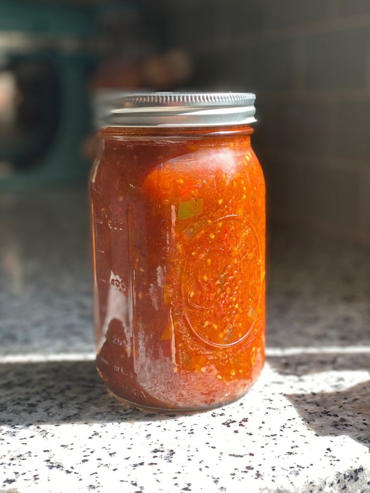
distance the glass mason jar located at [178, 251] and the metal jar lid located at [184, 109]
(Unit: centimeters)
7.9 centimeters.

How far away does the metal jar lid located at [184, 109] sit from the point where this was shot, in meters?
0.480 meters.

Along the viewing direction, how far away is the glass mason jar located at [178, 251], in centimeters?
49.5 centimeters.

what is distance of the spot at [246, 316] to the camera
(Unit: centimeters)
52.7 centimeters.

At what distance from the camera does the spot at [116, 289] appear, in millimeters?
519 millimeters.

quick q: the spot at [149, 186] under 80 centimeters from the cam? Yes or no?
Yes.

